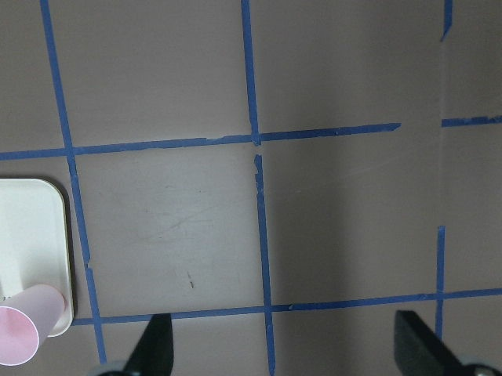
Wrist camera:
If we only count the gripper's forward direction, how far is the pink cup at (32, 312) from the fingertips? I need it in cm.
25.4 centimeters along the approach axis.
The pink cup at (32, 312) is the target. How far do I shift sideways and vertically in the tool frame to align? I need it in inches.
Go 10.8 inches left and 4.7 inches down.
